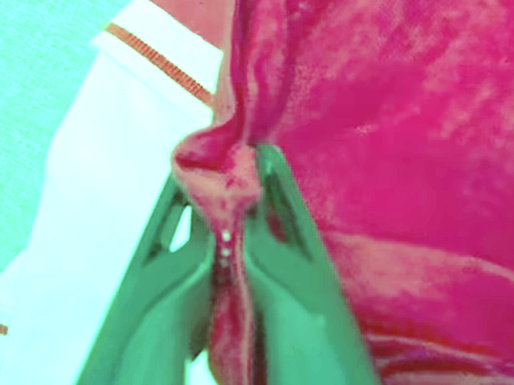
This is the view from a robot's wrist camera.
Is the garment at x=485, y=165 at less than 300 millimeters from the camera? yes
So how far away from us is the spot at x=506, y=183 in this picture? about 141 millimeters
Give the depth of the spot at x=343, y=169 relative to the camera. about 142 millimeters
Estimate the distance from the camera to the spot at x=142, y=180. about 143 millimeters
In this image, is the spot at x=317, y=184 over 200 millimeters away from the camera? no
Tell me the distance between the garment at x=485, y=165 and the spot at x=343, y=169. about 29 millimeters
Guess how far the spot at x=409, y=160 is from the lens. about 143 millimeters
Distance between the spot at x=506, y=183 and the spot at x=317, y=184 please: about 39 millimeters
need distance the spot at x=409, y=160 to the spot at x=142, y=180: about 57 millimeters
